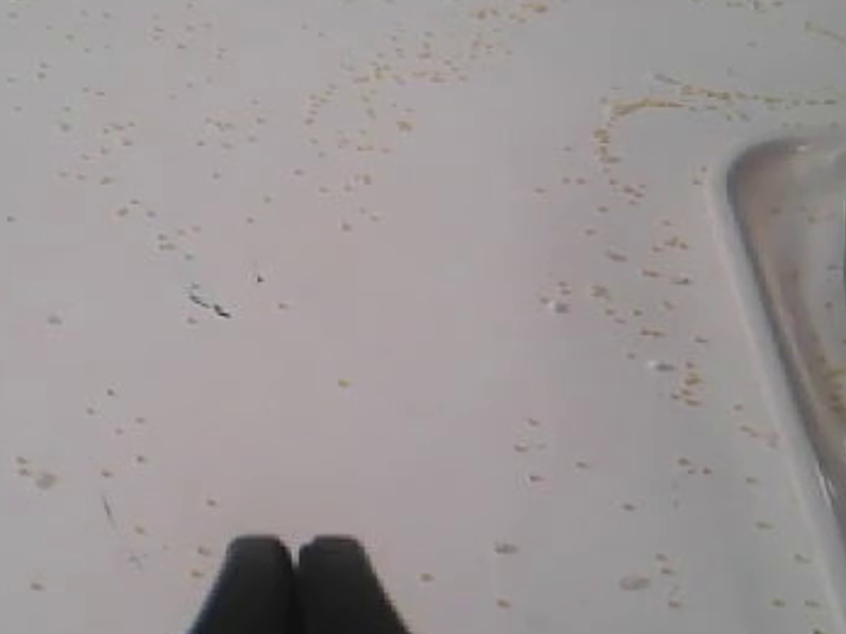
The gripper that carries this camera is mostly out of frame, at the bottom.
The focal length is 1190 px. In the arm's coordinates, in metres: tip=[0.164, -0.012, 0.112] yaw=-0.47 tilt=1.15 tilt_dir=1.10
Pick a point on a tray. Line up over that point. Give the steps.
Tray: at (815, 363)
Where the gripper would land: below the image
Error right in the image ≈ 0.132 m
Error up in the image ≈ 0.140 m
Image right, in the arm's axes = (cos(yaw), sin(yaw)) = (cos(-0.47), sin(-0.47)) = (0.892, -0.453)
Image up, in the arm's axes = (-sin(yaw), cos(yaw)) = (0.453, 0.892)
Move = error right · image right + error up · image up = 0.132 · (0.892, -0.453) + 0.140 · (0.453, 0.892) = (0.181, 0.065) m
Target = tip + move = (0.164, -0.012) + (0.181, 0.065) = (0.345, 0.053) m
Length of the move = √(0.181² + 0.065²) = 0.192 m
Lined up before the move (within 0.02 m)? 0.192 ≥ 0.02, so no
